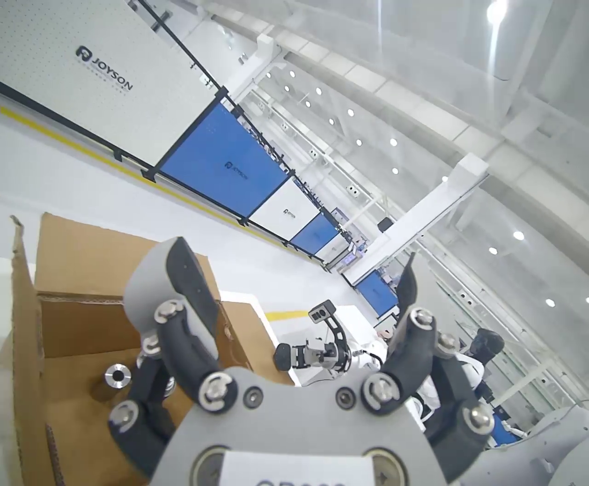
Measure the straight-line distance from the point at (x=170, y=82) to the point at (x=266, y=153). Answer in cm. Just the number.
125.8
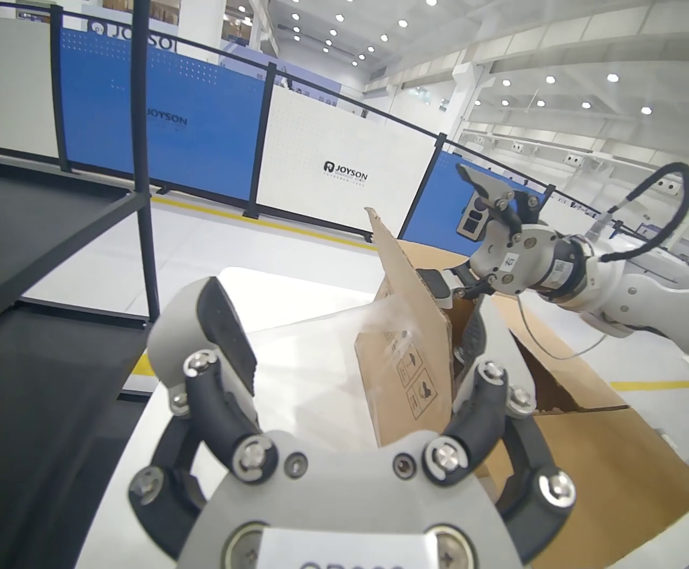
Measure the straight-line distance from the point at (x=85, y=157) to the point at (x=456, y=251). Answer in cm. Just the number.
353.7
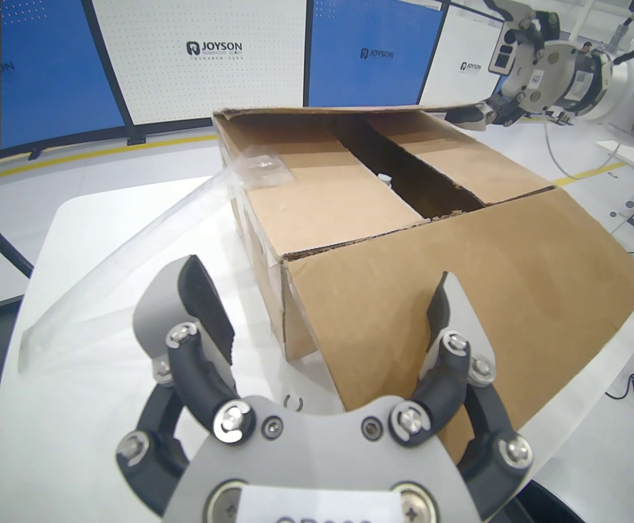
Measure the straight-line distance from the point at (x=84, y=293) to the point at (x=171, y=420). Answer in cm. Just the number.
31.8
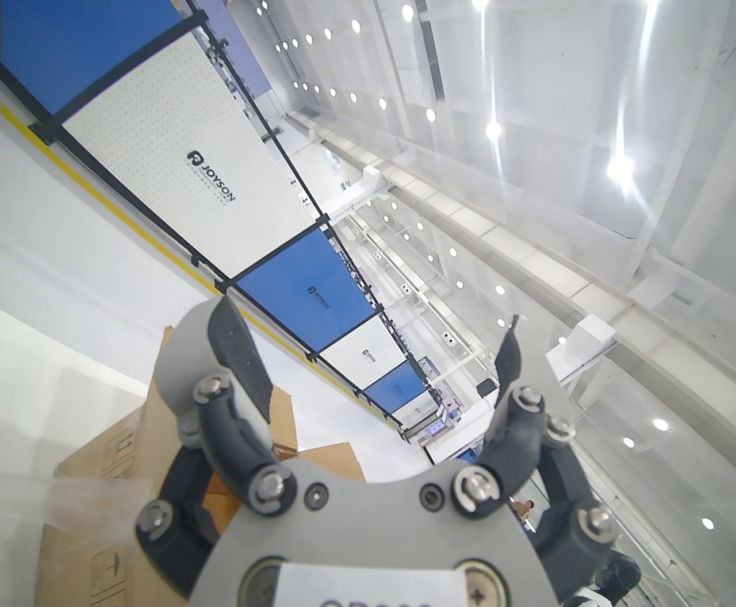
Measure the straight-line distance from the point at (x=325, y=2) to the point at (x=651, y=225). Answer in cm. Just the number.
840.5
